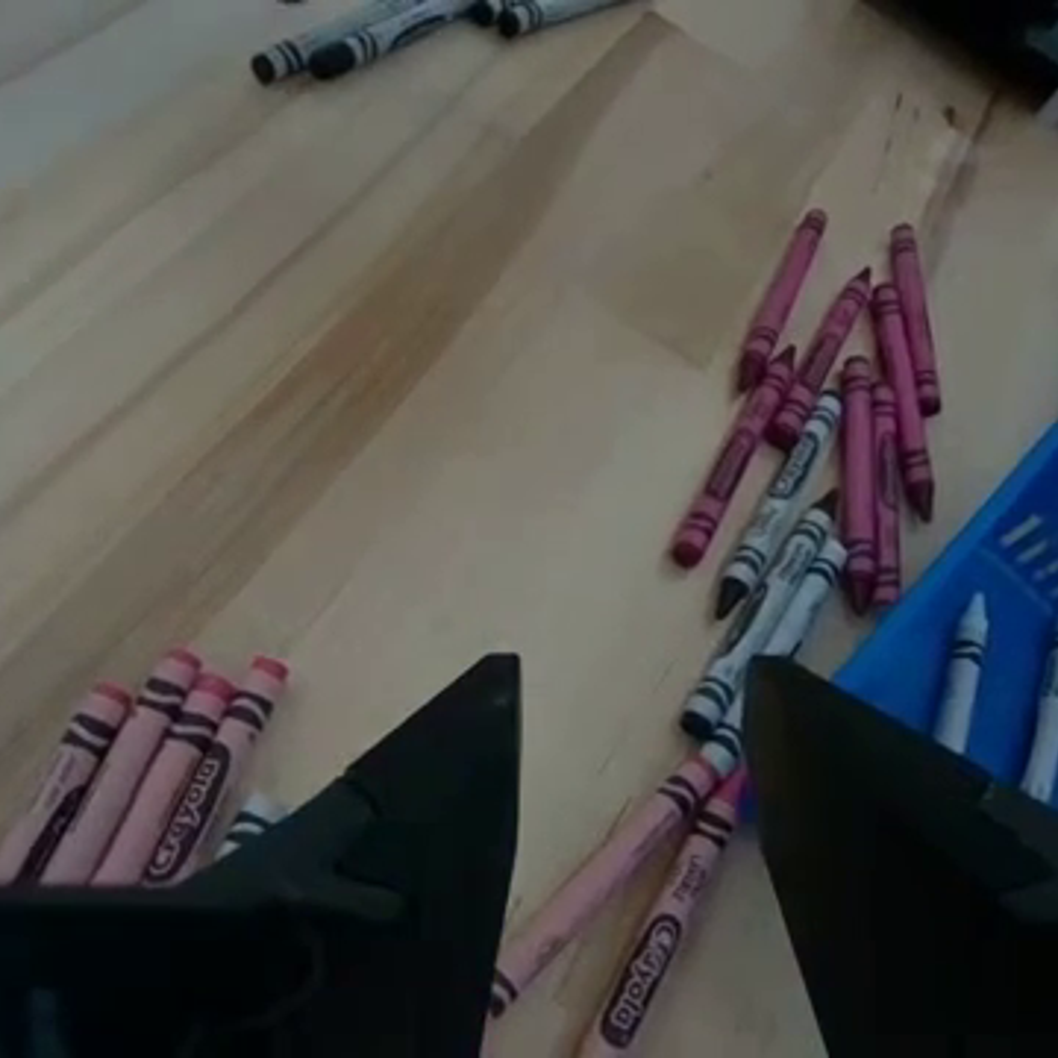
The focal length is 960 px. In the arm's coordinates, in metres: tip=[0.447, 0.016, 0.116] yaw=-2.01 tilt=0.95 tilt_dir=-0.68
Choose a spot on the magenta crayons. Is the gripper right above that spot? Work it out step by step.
Magenta crayons: at (166, 780)
Spot straight below the gripper: (431, 901)
Gap right in the picture ≈ -0.056 m
Gap up in the picture ≈ 0.019 m
Picture right, in the arm's axes = (cos(yaw), sin(yaw)) = (cos(-2.01), sin(-2.01)) = (-0.425, -0.905)
Picture up, in the arm's axes = (-sin(yaw), cos(yaw)) = (0.905, -0.425)
Move = gap right × picture right + gap up × picture up = -0.056 × (-0.425, -0.905) + 0.019 × (0.905, -0.425) = (0.041, 0.043) m
Target = tip + move = (0.447, 0.016) + (0.041, 0.043) = (0.488, 0.059) m
Length of the move = √(0.041² + 0.043²) = 0.059 m
Lined up (within 0.02 m)? 0.059 ≥ 0.02, so no
